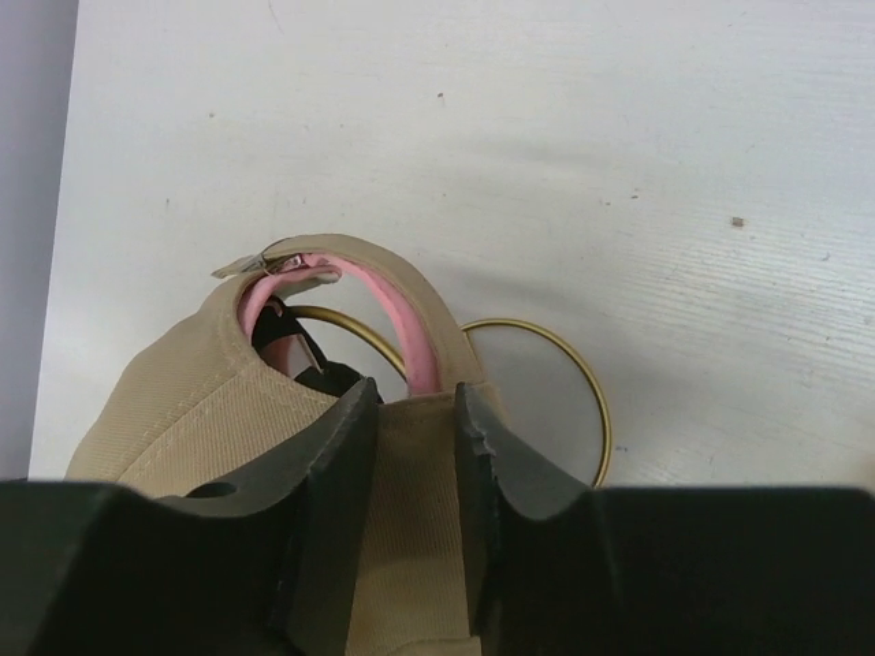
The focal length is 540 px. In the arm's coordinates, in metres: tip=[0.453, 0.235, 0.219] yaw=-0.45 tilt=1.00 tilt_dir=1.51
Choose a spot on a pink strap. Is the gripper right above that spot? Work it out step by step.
Pink strap: at (420, 362)
Where the gripper would land: (415, 395)
Gap right in the picture ≈ -0.002 m
Gap up in the picture ≈ 0.009 m
Picture right, in the arm's axes = (cos(yaw), sin(yaw)) = (cos(-0.45), sin(-0.45)) = (0.900, -0.435)
Picture up, in the arm's axes = (-sin(yaw), cos(yaw)) = (0.435, 0.900)
Move = gap right × picture right + gap up × picture up = -0.002 × (0.900, -0.435) + 0.009 × (0.435, 0.900) = (0.002, 0.009) m
New position = tip + move = (0.453, 0.235) + (0.002, 0.009) = (0.455, 0.244) m
Length of the move = √(0.002² + 0.009²) = 0.009 m
Lined up (within 0.02 m)? 0.009 < 0.02, so yes
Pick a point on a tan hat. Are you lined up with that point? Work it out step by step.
Tan hat: at (198, 406)
Where the gripper would land: (415, 395)
Gap right in the picture ≈ -0.053 m
Gap up in the picture ≈ -0.003 m
Picture right, in the arm's axes = (cos(yaw), sin(yaw)) = (cos(-0.45), sin(-0.45)) = (0.900, -0.435)
Picture up, in the arm's axes = (-sin(yaw), cos(yaw)) = (0.435, 0.900)
Move = gap right × picture right + gap up × picture up = -0.053 × (0.900, -0.435) + (-0.003) × (0.435, 0.900) = (-0.049, 0.020) m
New position = tip + move = (0.453, 0.235) + (-0.049, 0.020) = (0.404, 0.255) m
Length of the move = √((-0.049)² + 0.020²) = 0.053 m
Lined up (within 0.02 m)? 0.053 ≥ 0.02, so no
